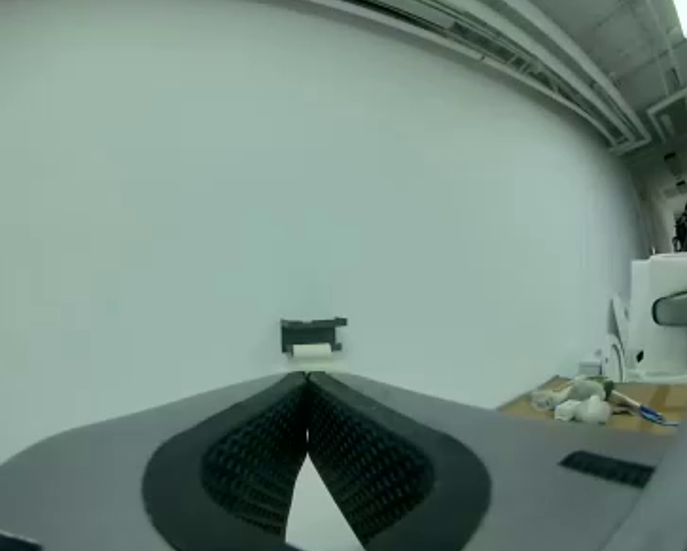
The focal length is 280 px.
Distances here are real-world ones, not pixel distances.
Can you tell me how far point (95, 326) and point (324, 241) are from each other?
2.557 ft

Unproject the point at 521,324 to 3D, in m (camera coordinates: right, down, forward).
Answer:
(0.924, 0.271, 1.406)

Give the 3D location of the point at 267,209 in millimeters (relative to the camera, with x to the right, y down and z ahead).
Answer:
(-250, -219, 904)

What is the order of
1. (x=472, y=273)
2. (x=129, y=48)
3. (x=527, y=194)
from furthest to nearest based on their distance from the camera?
(x=527, y=194) → (x=472, y=273) → (x=129, y=48)

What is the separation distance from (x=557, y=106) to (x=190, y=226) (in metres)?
3.032

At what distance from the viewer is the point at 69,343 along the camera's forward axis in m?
0.618

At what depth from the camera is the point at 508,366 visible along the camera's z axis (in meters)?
1.335

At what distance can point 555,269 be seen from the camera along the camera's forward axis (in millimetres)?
1620

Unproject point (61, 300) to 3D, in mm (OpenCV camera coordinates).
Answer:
(-823, 103, 615)

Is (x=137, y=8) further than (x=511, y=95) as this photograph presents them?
No

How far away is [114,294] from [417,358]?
1066 mm

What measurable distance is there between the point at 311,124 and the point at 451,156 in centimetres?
72.0

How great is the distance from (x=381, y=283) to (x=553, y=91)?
87.96 inches

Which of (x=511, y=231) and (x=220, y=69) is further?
(x=511, y=231)

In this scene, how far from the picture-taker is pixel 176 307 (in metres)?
0.768

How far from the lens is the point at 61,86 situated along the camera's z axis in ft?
1.968

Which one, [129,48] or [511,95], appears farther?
[511,95]

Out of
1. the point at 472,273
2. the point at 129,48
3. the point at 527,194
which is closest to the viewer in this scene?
the point at 129,48

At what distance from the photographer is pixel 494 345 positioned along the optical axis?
1.299m

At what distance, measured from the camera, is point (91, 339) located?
651mm

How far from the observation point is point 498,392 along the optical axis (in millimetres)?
1296

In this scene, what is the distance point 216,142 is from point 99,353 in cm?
77.8

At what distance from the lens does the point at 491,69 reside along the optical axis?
162.5cm
